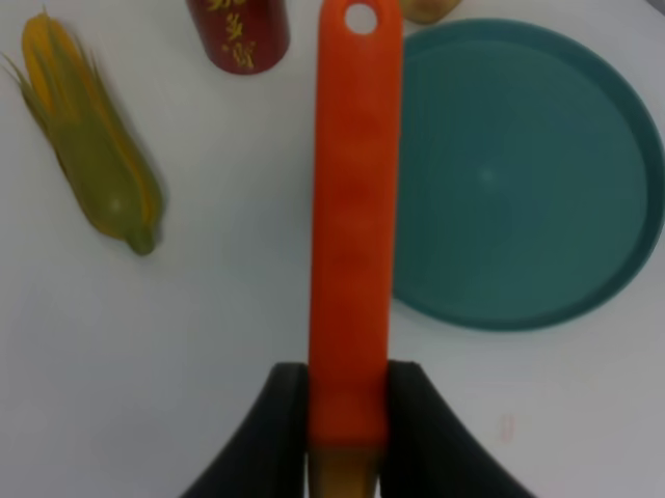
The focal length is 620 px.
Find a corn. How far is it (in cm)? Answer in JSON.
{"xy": [95, 146], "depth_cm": 38.9}
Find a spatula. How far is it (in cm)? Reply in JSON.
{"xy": [356, 208], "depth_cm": 10.4}
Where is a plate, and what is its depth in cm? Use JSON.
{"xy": [520, 188], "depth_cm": 41.6}
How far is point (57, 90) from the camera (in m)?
0.404
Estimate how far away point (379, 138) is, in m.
0.103
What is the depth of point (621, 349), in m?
0.389
